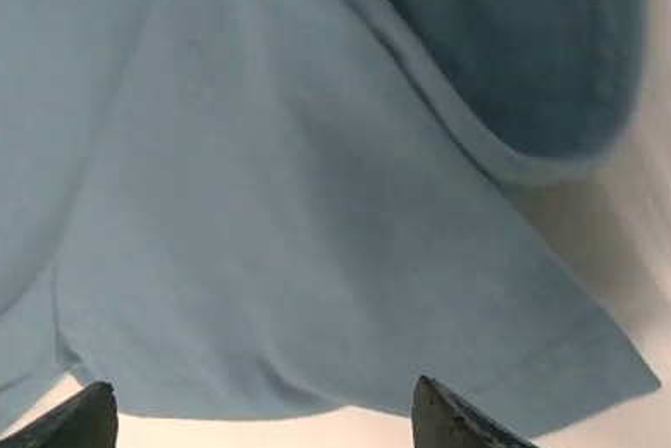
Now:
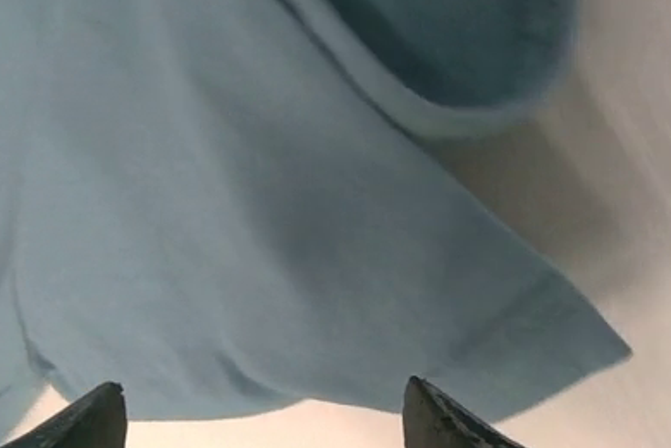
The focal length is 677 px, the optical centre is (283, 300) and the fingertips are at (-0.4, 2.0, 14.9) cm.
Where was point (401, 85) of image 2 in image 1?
[488, 132]
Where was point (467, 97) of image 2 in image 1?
[541, 148]
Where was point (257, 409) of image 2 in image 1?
[292, 413]
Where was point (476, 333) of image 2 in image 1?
[523, 357]
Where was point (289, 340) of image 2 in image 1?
[336, 349]
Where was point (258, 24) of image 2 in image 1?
[358, 64]
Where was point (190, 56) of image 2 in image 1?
[285, 84]
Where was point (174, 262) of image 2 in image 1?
[229, 270]
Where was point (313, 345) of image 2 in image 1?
[360, 355]
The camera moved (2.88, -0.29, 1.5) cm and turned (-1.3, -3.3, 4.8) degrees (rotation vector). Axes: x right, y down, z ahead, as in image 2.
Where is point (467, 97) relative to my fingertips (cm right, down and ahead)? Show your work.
In image 1: (541, 148)
Lens distortion: small
Corrected for the turn = (541, 148) rotated by (1.3, 3.3, -4.8) degrees = (573, 105)
Parallax in x = 573 - 467 = 106 px
Pixels from centre = 573 - 283 = 290 px
Depth = (focal length × move right - pixels from centre × move ahead) / parallax = (677 × 2.88 - 290 × 1.5) / 106 = (1949.76 - 435) / 106 = 1514.76 / 106 = 14.3 cm
Right of the camera = (x - centre x) × depth / focal length = (467 - 283) × 14.3 / 677 = 3.9 cm
Down from the camera = (y - centre y) × depth / focal length = (97 - 300) × 14.3 / 677 = -4.3 cm
Offset = (right, down, depth) - fingertips = (3.9, -4.3, 14.3) - (-0.4, 2.0, 14.9) = (4.3, -6.3, -0.6) cm
Between the fingers? no
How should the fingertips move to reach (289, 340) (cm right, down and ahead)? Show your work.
In image 1: (336, 349)
Lens distortion: small
Corrected for the turn = (336, 349) rotated by (1.3, 3.3, -4.8) degrees = (379, 328)
Parallax in x = 379 - 289 = 90 px
Pixels from centre = 379 - 283 = 96 px
Depth = (focal length × move right - pixels from centre × move ahead) / parallax = (677 × 2.88 - 96 × 1.5) / 90 = (1949.76 - 144) / 90 = 1805.76 / 90 = 20.1 cm
Right of the camera = (x - centre x) × depth / focal length = (289 - 283) × 20.1 / 677 = 0.2 cm
Down from the camera = (y - centre y) × depth / focal length = (340 - 300) × 20.1 / 677 = 1.2 cm
Offset = (right, down, depth) - fingertips = (0.2, 1.2, 20.1) - (-0.4, 2.0, 14.9) = (0.6, -0.8, 5.2) cm
Between the fingers? no
